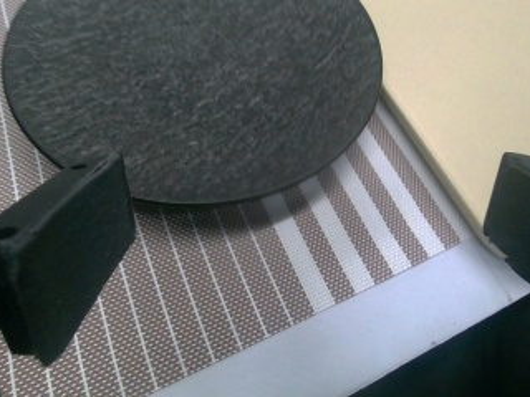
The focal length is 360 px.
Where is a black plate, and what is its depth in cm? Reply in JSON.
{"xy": [221, 88], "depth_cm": 20.5}
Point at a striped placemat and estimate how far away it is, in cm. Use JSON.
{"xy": [231, 270], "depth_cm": 17.3}
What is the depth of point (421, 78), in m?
0.233
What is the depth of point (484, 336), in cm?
17.8
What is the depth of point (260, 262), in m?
0.177
